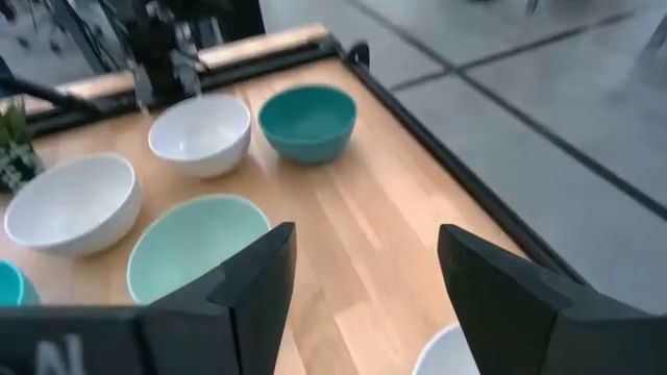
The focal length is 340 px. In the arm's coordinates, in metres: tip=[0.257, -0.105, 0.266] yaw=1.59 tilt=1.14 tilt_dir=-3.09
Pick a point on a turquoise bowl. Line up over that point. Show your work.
Turquoise bowl: pixel (210, 227)
Where the gripper would land: below the picture
Gap right in the picture ≈ -0.174 m
Gap up in the picture ≈ 0.188 m
Picture right, in the arm's axes = (cos(yaw), sin(yaw)) = (cos(1.59), sin(1.59)) = (-0.019, 1.000)
Picture up, in the arm's axes = (-sin(yaw), cos(yaw)) = (-1.000, -0.019)
Move = gap right × picture right + gap up × picture up = -0.174 × (-0.019, 1.000) + 0.188 × (-1.000, -0.019) = (-0.185, -0.178) m
New position = tip + move = (0.257, -0.105) + (-0.185, -0.178) = (0.072, -0.283) m
Distance to move = √((-0.185)² + (-0.178)²) = 0.257 m
Already lined up (within 0.02 m)? 0.257 ≥ 0.02, so no
